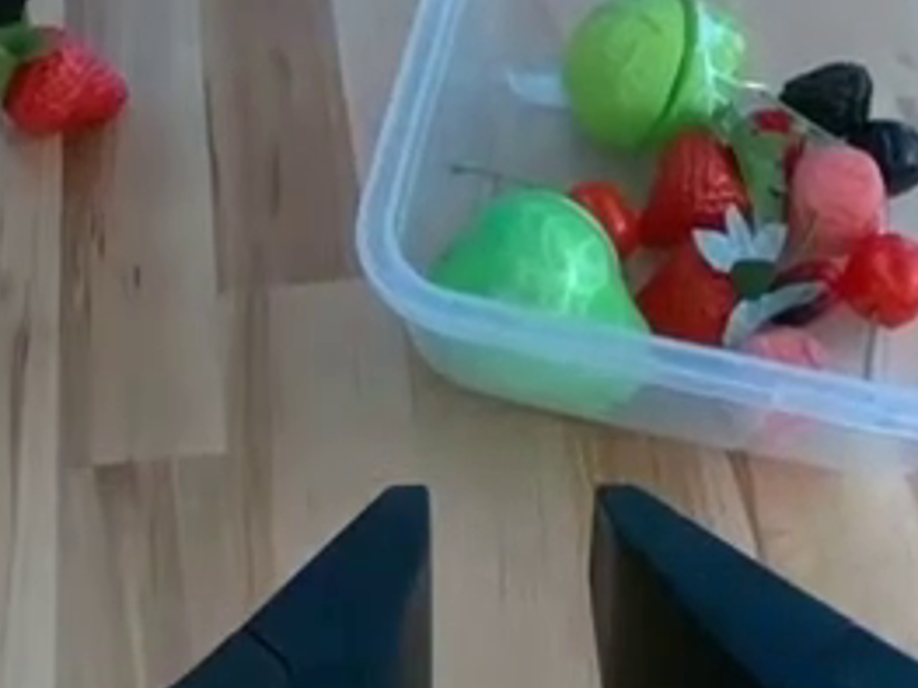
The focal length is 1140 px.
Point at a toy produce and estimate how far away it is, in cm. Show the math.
Location: (657, 43)
Edges: (571, 104), (734, 23)
Size in the image = √((734 - 571)² + (104 - 23)²) = 182 px
Physical size ≈ 5.1 cm
Distance = focal length · physical size / size in the image = 1140 · 5.1 / 182 = 31.9 cm
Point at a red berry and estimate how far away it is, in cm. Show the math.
Location: (881, 284)
Edges: (868, 319), (908, 238)
Size in the image = √((908 - 868)² + (319 - 238)²) = 90 px
Physical size ≈ 2.5 cm
Distance = focal length · physical size / size in the image = 1140 · 2.5 / 90 = 31.7 cm
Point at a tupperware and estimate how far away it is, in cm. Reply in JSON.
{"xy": [842, 1], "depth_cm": 38.4}
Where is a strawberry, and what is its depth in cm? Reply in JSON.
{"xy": [36, 71], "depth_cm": 33.1}
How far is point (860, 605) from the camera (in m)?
0.283
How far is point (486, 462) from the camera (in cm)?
29.5
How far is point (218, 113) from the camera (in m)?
0.343
